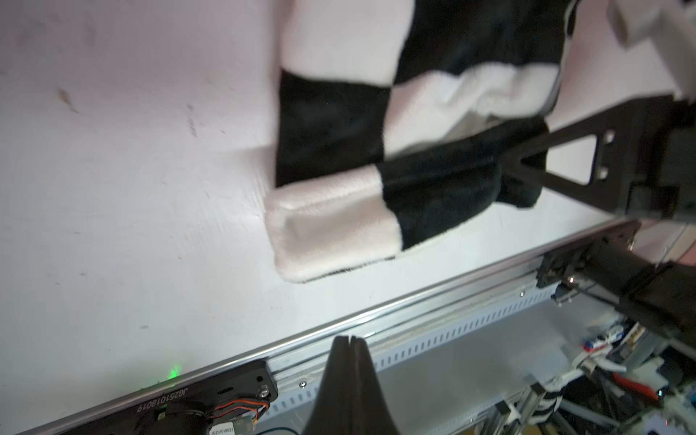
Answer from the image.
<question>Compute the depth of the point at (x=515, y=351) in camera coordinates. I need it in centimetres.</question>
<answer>Its depth is about 49.6 cm.</answer>
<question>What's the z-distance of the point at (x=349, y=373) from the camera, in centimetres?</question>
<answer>The depth is 7.4 cm.</answer>
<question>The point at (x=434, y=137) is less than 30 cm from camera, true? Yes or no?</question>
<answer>yes</answer>
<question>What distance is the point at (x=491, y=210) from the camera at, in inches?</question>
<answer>Depth: 10.5 in.</answer>
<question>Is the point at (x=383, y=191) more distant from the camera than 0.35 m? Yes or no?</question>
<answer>no</answer>
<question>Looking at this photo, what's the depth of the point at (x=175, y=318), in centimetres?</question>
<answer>About 20.7 cm.</answer>
